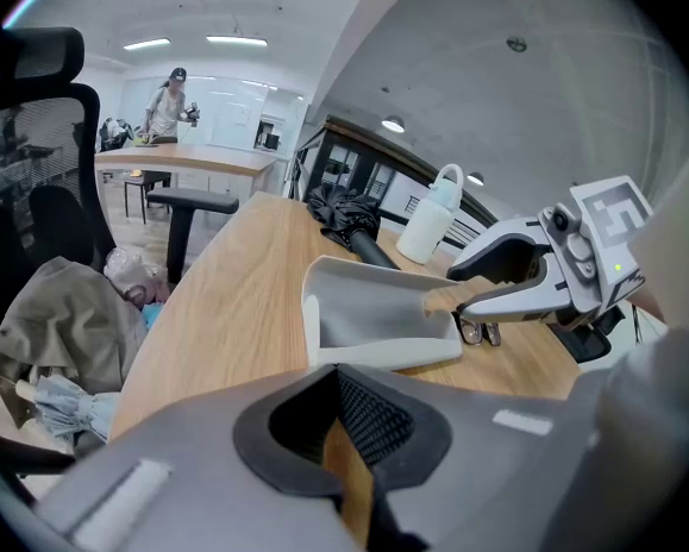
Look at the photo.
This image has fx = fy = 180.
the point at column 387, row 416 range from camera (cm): 6
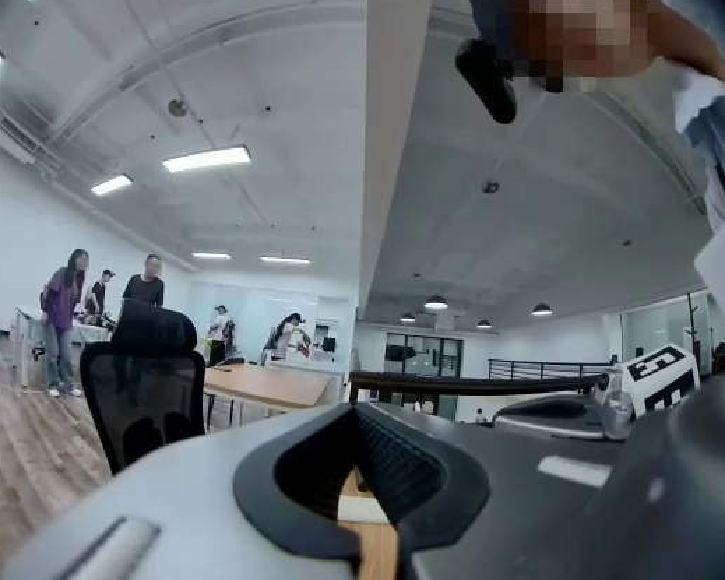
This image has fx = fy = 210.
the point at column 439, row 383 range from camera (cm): 91
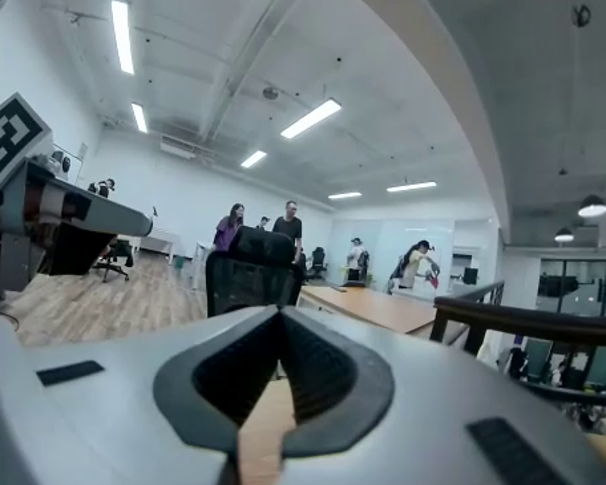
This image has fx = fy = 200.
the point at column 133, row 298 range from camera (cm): 196
